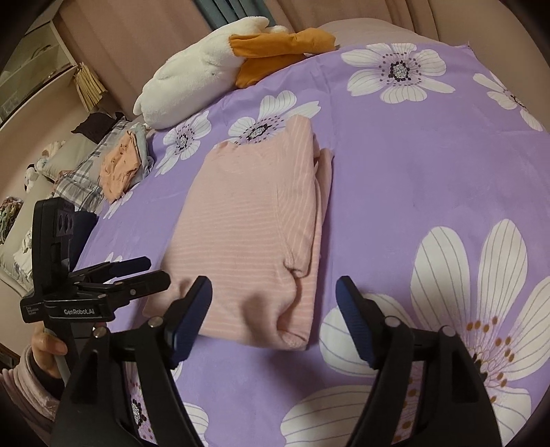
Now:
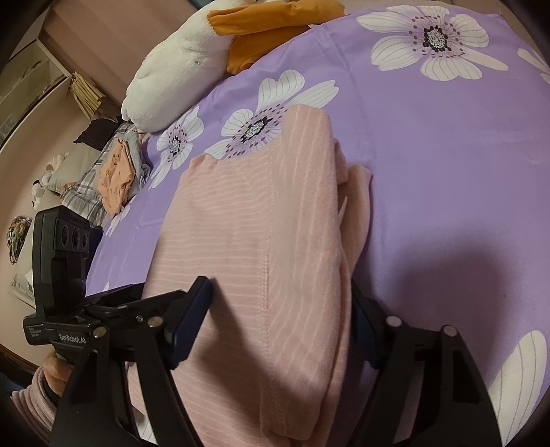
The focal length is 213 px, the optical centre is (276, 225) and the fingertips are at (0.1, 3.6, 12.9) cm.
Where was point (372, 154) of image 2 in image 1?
[336, 145]
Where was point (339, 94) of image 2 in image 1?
[320, 111]
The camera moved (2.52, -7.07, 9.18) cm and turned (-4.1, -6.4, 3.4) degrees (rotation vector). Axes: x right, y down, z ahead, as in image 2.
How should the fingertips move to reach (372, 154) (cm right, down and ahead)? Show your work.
Match in image 1: (336, 145)
Lens distortion: too large to triangulate
Depth ≈ 14.1 cm
Right of the camera ≈ 7.2 cm
Down from the camera ≈ -5.3 cm
Offset = (right, down, depth) - fingertips = (7.2, -5.3, 14.1) - (0.1, 3.6, 12.9) = (7.1, -8.9, 1.2) cm
Would closing now pinch that exact spot? no
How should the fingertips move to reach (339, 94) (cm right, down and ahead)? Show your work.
Match in image 1: (320, 111)
Lens distortion: too large to triangulate
Depth ≈ 21.3 cm
Right of the camera ≈ 7.6 cm
Down from the camera ≈ -15.9 cm
Offset = (right, down, depth) - fingertips = (7.6, -15.9, 21.3) - (0.1, 3.6, 12.9) = (7.5, -19.5, 8.4) cm
Would closing now pinch that exact spot? no
